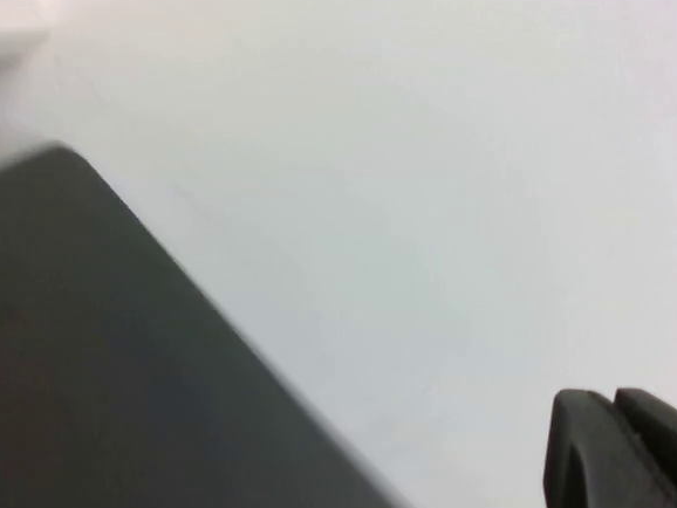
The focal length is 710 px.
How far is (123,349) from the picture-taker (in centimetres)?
50.2

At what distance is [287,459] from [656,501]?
56.5cm

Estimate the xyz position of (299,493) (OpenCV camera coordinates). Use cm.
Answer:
(-3.3, 20.2, 60.1)

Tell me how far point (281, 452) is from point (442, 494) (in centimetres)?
20.9

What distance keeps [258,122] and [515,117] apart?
0.211 meters

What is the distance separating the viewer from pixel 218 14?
1.892 feet

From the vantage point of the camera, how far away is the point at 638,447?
0.302 ft

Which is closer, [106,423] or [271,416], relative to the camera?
[106,423]

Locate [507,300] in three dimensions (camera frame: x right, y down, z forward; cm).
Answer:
(15.2, 4.2, 64.0)

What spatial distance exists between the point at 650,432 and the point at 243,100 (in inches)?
21.10

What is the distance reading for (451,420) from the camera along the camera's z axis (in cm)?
69.6

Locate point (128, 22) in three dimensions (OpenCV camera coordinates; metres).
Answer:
(-0.172, -0.189, 0.588)

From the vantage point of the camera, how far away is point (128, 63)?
59.8cm

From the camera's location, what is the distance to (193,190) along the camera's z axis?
24.66 inches

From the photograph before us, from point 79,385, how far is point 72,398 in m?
0.013

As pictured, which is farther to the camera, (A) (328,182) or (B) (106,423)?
(A) (328,182)

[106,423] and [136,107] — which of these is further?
[136,107]

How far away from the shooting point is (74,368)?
44.2 cm

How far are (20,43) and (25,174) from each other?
13.0 cm

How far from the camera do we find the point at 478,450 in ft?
2.315

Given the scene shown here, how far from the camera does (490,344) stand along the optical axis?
659 mm
